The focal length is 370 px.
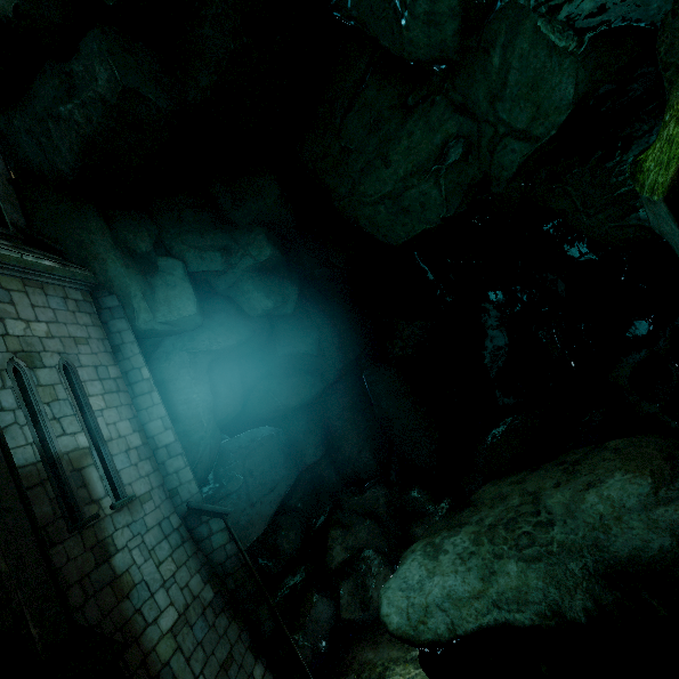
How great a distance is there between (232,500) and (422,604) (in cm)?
787

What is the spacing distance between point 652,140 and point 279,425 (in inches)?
572

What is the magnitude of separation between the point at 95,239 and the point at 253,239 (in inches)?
155

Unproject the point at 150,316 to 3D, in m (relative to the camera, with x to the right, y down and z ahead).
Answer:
(-4.80, -0.57, 9.13)

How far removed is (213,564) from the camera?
8132 millimetres

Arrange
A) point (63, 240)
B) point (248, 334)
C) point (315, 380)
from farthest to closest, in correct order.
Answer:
point (315, 380), point (248, 334), point (63, 240)

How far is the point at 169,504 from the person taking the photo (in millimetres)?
7994

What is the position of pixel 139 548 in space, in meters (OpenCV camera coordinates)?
(-3.83, 4.00, 6.81)

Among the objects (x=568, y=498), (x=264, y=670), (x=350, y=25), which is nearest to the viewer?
(x=568, y=498)

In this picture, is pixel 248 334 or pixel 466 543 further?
pixel 248 334

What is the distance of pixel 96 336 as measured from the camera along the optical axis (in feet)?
27.2

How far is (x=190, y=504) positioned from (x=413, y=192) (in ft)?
28.2

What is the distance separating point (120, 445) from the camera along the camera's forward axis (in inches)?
295

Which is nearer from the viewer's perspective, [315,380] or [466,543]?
[466,543]

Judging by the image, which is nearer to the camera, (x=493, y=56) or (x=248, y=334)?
(x=493, y=56)

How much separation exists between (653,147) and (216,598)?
1029 centimetres

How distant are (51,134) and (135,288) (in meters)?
3.57

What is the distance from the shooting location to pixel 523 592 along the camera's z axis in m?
5.51

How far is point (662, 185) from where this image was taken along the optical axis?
3384mm

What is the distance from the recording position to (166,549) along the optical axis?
730cm

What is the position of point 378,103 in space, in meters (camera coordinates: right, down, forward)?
(0.79, -4.91, 7.74)

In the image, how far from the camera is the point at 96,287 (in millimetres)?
8856

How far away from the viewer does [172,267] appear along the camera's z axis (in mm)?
9682
